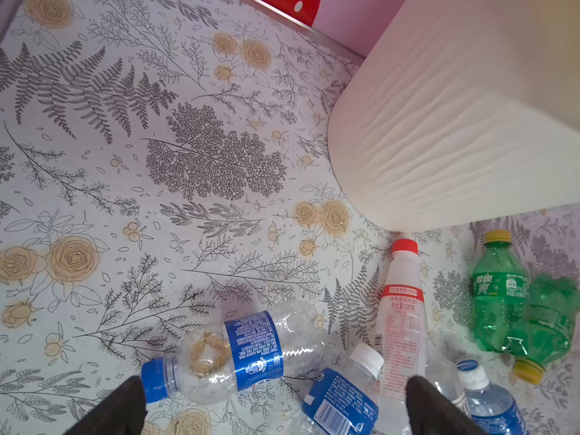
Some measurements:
Prompt: If someone behind the camera can't find the red-capped white bottle at <399, 326>, should I say check to the left or right of the blue-labelled bottle at <234, 354>? Return JSON.
Response: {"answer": "right"}

Prompt: Suppose the robot is aiming for the blue-labelled bottle at <234, 354> but is positioned above the red-capped white bottle at <399, 326> by mistake. To fix this, should it move left or right? Return JSON.
Response: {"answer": "left"}

Prompt: Should someone push the green bottle at <501, 279> rightward, as the camera sees it, to bring it within the gripper's reach? Return JSON.
Response: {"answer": "no"}

Prompt: Does a band rising from the image's bottom edge touch the blue label at <338, 406> before it touches the green bottle at <501, 279>? Return JSON.
Response: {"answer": "yes"}

Prompt: Cutting the print down the middle and keeping only the left piece, would you still have most of the green bottle at <501, 279>? Return JSON.
Response: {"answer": "no"}

